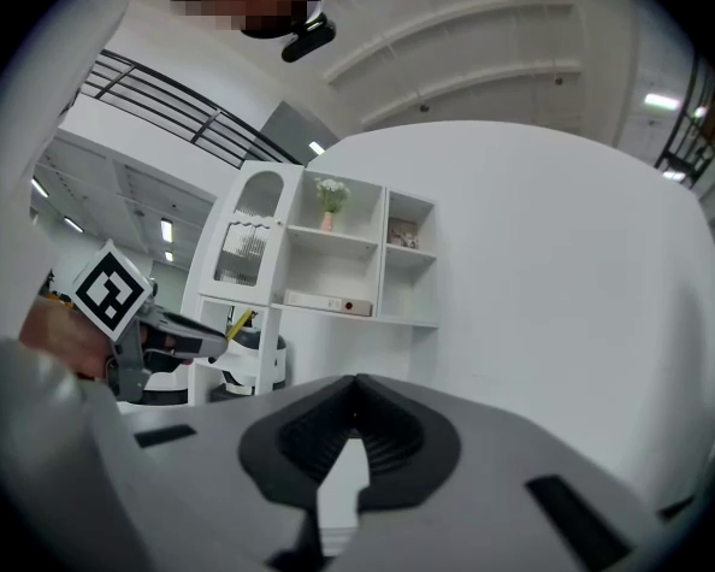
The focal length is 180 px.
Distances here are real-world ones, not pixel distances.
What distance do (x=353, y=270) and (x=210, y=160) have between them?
8.091 ft

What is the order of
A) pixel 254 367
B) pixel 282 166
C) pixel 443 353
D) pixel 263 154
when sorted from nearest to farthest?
1. pixel 254 367
2. pixel 282 166
3. pixel 443 353
4. pixel 263 154

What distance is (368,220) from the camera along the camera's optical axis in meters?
1.017

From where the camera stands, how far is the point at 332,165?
2.123 metres

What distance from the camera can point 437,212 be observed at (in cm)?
85.5

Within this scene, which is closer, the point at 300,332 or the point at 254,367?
the point at 254,367

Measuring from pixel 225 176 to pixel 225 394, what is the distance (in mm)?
2311

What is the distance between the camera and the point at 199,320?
0.555m

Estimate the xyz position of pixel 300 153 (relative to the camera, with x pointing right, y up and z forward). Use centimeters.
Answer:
(-102.6, 237.0, 273.3)

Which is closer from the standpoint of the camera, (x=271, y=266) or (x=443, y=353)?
(x=271, y=266)

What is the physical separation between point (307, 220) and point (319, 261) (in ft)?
0.748

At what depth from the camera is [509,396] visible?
57.4 cm

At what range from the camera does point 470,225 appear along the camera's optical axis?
87.4 cm

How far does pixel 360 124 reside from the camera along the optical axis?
135.04 inches

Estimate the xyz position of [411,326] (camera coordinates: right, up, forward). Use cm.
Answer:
(30.1, -23.1, 98.8)

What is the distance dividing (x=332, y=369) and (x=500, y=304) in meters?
1.168

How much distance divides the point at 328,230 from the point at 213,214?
5.846ft

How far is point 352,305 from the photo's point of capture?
2.209 feet

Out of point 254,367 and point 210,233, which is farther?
point 210,233

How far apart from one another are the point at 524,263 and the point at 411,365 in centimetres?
76.6

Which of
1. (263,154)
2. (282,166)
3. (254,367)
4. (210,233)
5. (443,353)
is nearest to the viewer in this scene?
(254,367)

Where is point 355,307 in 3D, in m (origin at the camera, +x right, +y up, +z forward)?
(-0.007, -0.081, 0.674)

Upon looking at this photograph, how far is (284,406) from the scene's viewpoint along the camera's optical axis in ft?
0.218
